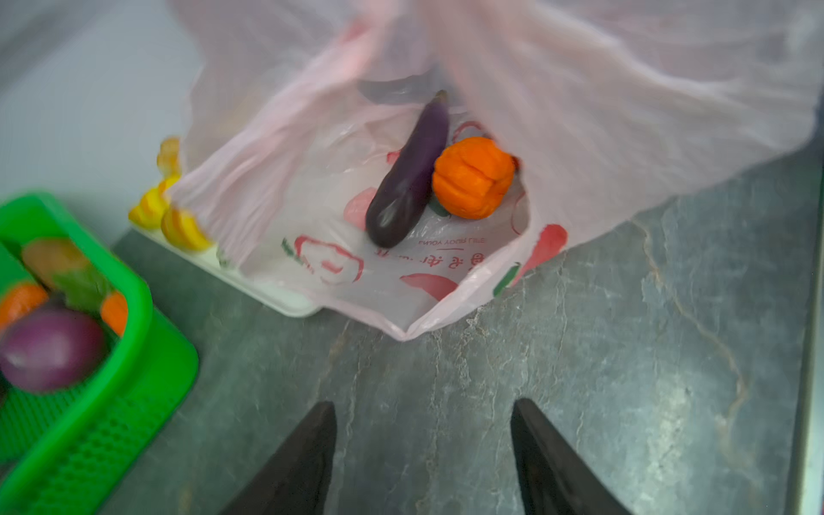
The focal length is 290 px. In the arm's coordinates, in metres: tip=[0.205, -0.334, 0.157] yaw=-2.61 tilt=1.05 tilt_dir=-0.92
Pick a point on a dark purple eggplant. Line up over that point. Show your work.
Dark purple eggplant: pixel (401, 197)
Where the gripper would land: (454, 438)
Error right in the picture: about -0.029 m
Error up in the picture: about 0.179 m
Picture right, in the arm's axes = (cos(yaw), sin(yaw)) = (cos(-2.61), sin(-2.61)) = (-0.862, -0.507)
Picture up, in the arm's axes = (-sin(yaw), cos(yaw)) = (0.507, -0.862)
Move = error right * picture right + error up * picture up = -0.029 * (-0.862, -0.507) + 0.179 * (0.507, -0.862) = (0.116, -0.140) m
New position = tip + move = (0.205, -0.334) + (0.116, -0.140) = (0.321, -0.474) m
Length of the move = sqrt(0.116^2 + (-0.140)^2) = 0.182 m
Lined up before the move (within 0.02 m)? 0.182 >= 0.02, so no
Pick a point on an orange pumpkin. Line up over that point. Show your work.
Orange pumpkin: pixel (473, 176)
Where the gripper would land: (454, 438)
Error right in the picture: about 0.037 m
Error up in the picture: about 0.174 m
Picture right, in the arm's axes = (cos(yaw), sin(yaw)) = (cos(-2.61), sin(-2.61)) = (-0.862, -0.507)
Picture up, in the arm's axes = (-sin(yaw), cos(yaw)) = (0.507, -0.862)
Move = error right * picture right + error up * picture up = 0.037 * (-0.862, -0.507) + 0.174 * (0.507, -0.862) = (0.056, -0.169) m
New position = tip + move = (0.205, -0.334) + (0.056, -0.169) = (0.261, -0.503) m
Length of the move = sqrt(0.056^2 + (-0.169)^2) = 0.178 m
Lined up before the move (within 0.02 m)? 0.178 >= 0.02, so no
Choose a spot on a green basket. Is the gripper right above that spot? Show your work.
Green basket: pixel (75, 435)
Where the gripper would land: (454, 438)
Error right in the picture: about -0.249 m
Error up in the picture: about 0.005 m
Picture right, in the arm's axes = (cos(yaw), sin(yaw)) = (cos(-2.61), sin(-2.61)) = (-0.862, -0.507)
Picture up, in the arm's axes = (-sin(yaw), cos(yaw)) = (0.507, -0.862)
Move = error right * picture right + error up * picture up = -0.249 * (-0.862, -0.507) + 0.005 * (0.507, -0.862) = (0.217, 0.122) m
New position = tip + move = (0.205, -0.334) + (0.217, 0.122) = (0.422, -0.212) m
Length of the move = sqrt(0.217^2 + 0.122^2) = 0.249 m
Lined up (within 0.02 m)? 0.249 >= 0.02, so no
